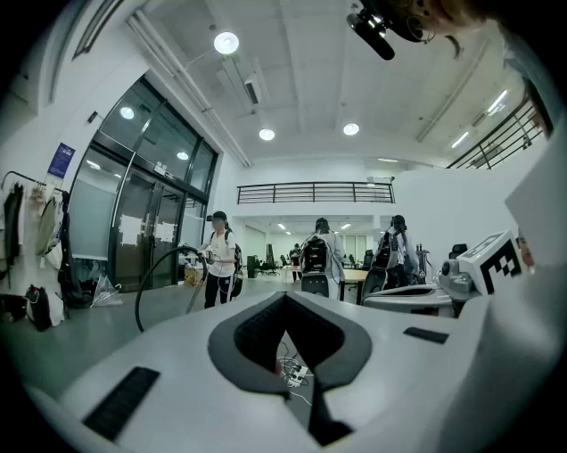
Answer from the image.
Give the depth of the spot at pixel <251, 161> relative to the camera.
Roughly 555.1 cm.
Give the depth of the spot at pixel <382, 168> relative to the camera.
Roughly 510.1 cm.
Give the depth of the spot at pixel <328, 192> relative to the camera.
Roughly 461.4 cm.
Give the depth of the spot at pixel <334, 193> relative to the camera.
Roughly 460.9 cm.
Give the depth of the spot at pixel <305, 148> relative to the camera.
Roughly 487.9 cm.
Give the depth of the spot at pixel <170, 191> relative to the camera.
Roughly 268.7 cm.
